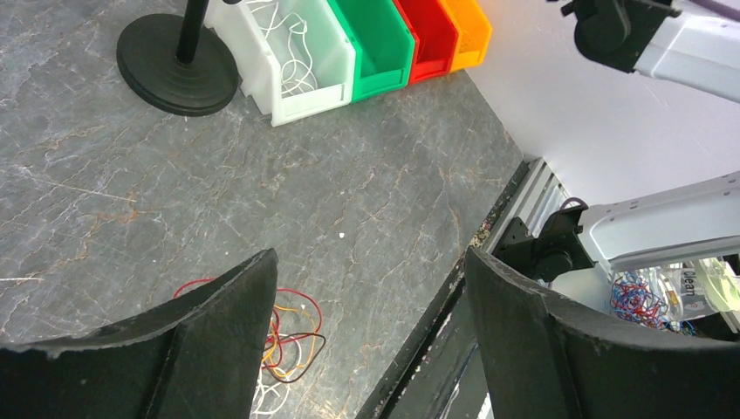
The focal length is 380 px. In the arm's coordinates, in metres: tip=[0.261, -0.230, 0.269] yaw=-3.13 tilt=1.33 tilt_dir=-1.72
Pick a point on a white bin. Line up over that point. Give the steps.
White bin: at (260, 51)
Spot straight below the gripper: (223, 324)
Offset right in the image ≈ -0.020 m (measured parallel to the ground, though from here the point appears right of the landing spot)
Offset up in the image ≈ 0.256 m
Image right, in the arm's axes = (cos(yaw), sin(yaw)) = (cos(-3.13), sin(-3.13)) = (-1.000, -0.012)
Image up, in the arm's axes = (-sin(yaw), cos(yaw)) = (0.012, -1.000)
Move = offset right × image right + offset up × image up = -0.020 × (-1.000, -0.012) + 0.256 × (0.012, -1.000) = (0.023, -0.256) m
New position = tip + move = (0.261, -0.230) + (0.023, -0.256) = (0.284, -0.486) m
Distance to move = √(0.023² + (-0.256)²) = 0.257 m
Lined up before the move (within 0.02 m)? 0.257 ≥ 0.02, so no
